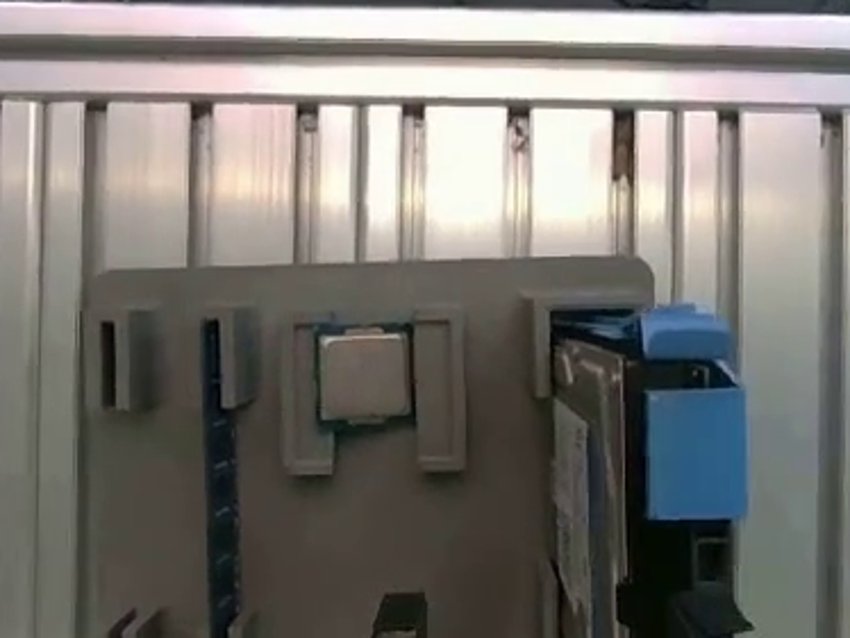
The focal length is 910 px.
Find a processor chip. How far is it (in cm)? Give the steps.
Pixel: (369, 378)
Edge pixels: (365, 330), (365, 423)
Size in pixels = 423 - 330 = 93 px
Actual size ≈ 3.3 cm
Distance = focal length · actual size / size in pixels = 910 · 3.3 / 93 = 32.3 cm
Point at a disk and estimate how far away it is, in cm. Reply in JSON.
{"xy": [594, 477], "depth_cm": 21.3}
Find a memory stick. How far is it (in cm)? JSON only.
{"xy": [217, 477], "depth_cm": 30.8}
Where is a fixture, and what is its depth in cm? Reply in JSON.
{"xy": [473, 309], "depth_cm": 33.0}
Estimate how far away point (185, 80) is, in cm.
34.0
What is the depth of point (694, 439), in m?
0.18
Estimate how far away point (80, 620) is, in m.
0.34
